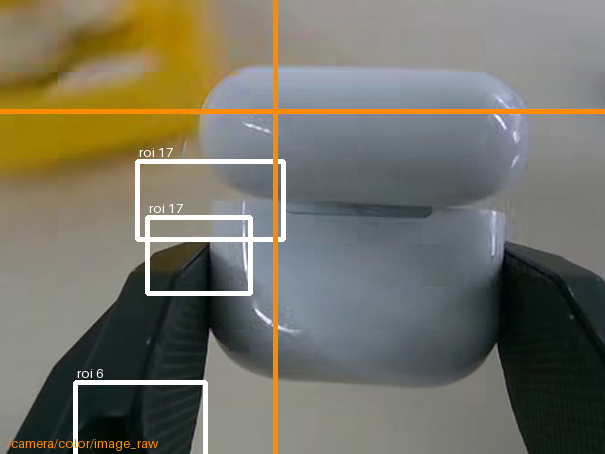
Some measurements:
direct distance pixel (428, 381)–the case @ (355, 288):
1.9 cm
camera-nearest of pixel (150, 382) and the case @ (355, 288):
pixel (150, 382)
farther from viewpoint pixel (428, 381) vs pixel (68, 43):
pixel (68, 43)
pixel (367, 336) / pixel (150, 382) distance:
3.5 cm
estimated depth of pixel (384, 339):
8.3 cm
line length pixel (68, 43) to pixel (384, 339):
26.9 cm
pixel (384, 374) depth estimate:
8.3 cm
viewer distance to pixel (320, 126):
7.8 cm
